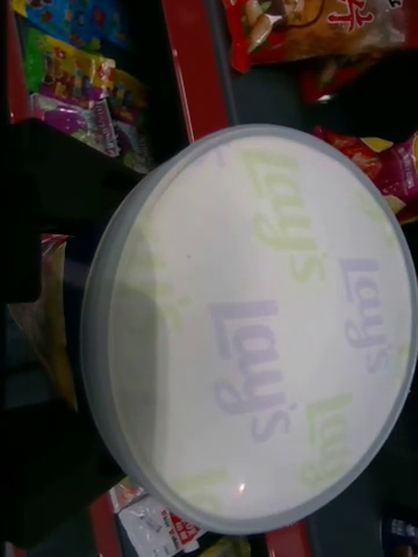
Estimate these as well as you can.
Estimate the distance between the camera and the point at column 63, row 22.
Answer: about 71.0 centimeters
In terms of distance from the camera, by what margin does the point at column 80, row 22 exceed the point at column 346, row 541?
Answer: about 32.3 centimeters
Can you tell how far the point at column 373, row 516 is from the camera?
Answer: about 46.5 centimeters
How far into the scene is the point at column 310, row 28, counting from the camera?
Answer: about 37.8 centimeters
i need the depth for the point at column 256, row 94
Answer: about 39.2 centimeters
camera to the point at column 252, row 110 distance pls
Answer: about 38.2 centimeters
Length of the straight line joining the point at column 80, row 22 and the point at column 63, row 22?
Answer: about 3.7 centimeters
